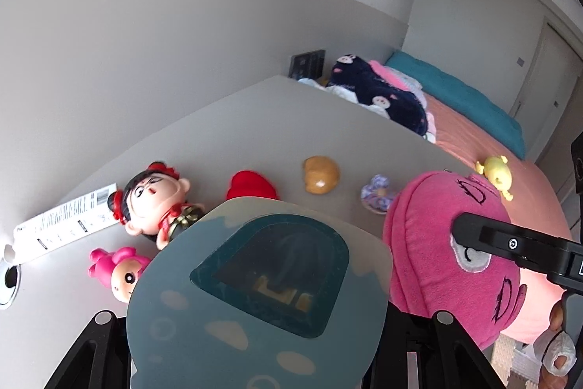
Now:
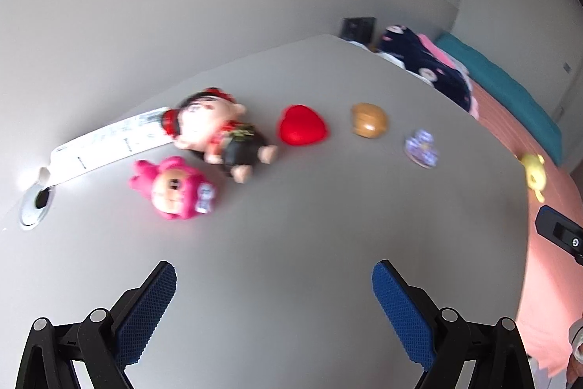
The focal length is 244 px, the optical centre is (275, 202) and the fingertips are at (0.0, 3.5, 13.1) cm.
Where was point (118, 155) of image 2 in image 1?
[75, 235]
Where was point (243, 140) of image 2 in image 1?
[187, 227]
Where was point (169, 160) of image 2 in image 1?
[121, 251]
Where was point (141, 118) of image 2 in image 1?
[92, 197]
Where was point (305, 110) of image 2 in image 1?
[253, 176]
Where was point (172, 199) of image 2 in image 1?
[129, 291]
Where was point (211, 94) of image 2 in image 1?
[156, 171]
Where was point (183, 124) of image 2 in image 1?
[131, 209]
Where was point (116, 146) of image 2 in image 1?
[72, 228]
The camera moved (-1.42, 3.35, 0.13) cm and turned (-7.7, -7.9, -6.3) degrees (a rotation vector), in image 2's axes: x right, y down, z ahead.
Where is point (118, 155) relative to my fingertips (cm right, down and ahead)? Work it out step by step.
In image 1: (75, 235)
Lens distortion: too large to triangulate
Depth by eye ≈ 20.1 cm
Right of the camera ≈ -15.5 cm
Down from the camera ≈ -4.7 cm
Offset = (right, down, depth) − fingertips = (-15.5, -4.7, 20.1) − (0.0, 3.5, 13.1) = (-15.5, -8.2, 7.0) cm
Between the fingers? no
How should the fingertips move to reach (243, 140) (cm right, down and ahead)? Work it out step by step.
In image 1: (187, 227)
Lens distortion: small
With the camera's turn undone = (187, 227) rotated by (7.7, 7.9, 6.3) degrees = (223, 186)
Disparity in y = 186 − 140 = 46 px
Pixels from centre = 186 − 202 = -16 px
Depth = (focal length × move down − pixels from centre × move ahead) / disparity = (244 × 3.35 − (-16) × 0.13) / 46 = (817.4 − (-2.08)) / 46 = 819.48 / 46 = 17.8 cm
Right of the camera = (x − centre x) × depth / focal length = (243 − 275) × 17.8 / 244 = -2.3 cm
Down from the camera = (y − centre y) × depth / focal length = (140 − 202) × 17.8 / 244 = -4.5 cm
Offset = (right, down, depth) − fingertips = (-2.3, -4.5, 17.8) − (0.0, 3.5, 13.1) = (-2.3, -8.0, 4.7) cm
Between the fingers? no
